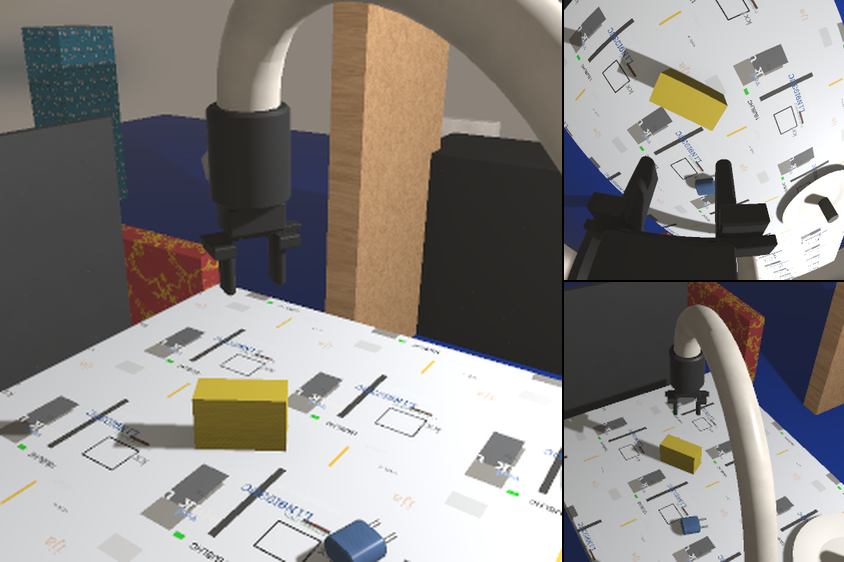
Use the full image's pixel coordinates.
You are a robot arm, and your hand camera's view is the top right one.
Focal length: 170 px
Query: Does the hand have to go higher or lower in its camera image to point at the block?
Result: Up, as the camera sees it.
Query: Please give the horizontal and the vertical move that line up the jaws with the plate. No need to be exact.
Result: Approximately 11 inches right and 10 inches down.
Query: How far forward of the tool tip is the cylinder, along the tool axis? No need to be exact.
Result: 5 inches more.
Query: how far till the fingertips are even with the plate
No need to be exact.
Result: Something like 6 inches.
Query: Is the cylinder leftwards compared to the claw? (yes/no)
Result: No
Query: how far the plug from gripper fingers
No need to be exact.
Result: It measures 9 inches.
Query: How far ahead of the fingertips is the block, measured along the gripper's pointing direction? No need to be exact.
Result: 4 inches ahead.
